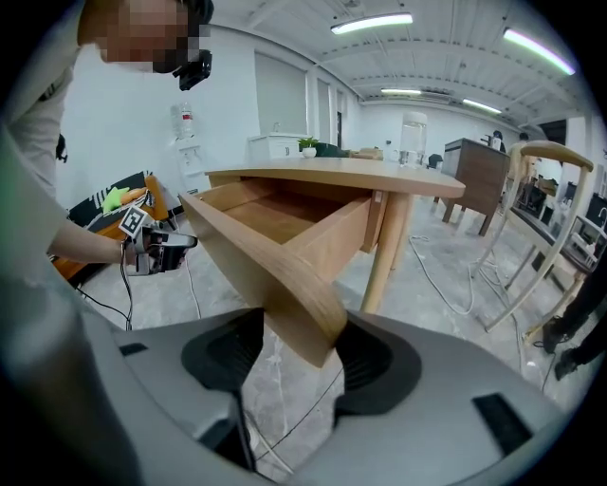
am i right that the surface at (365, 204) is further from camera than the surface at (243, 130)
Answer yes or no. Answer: No
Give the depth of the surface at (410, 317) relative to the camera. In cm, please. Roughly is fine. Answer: About 41 centimetres
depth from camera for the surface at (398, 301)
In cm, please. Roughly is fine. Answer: About 47 centimetres
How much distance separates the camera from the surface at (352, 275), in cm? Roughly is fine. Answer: About 60 centimetres
